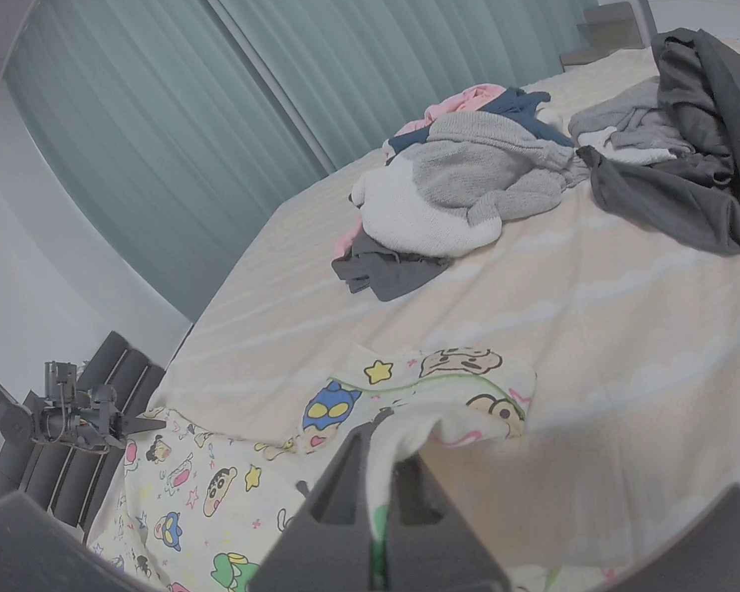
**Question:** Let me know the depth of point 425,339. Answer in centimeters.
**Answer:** Point 425,339 sits about 20.6 centimeters away.

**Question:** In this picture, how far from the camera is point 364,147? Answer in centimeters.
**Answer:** Estimated at 114.9 centimeters.

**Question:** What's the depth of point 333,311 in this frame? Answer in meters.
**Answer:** It's 0.306 meters away.

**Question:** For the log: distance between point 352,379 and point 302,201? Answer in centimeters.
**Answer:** That's roughly 88.4 centimeters.

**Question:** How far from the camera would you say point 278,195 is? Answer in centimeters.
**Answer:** I'd say 130.8 centimeters.

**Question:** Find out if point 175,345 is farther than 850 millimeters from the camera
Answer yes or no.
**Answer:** yes

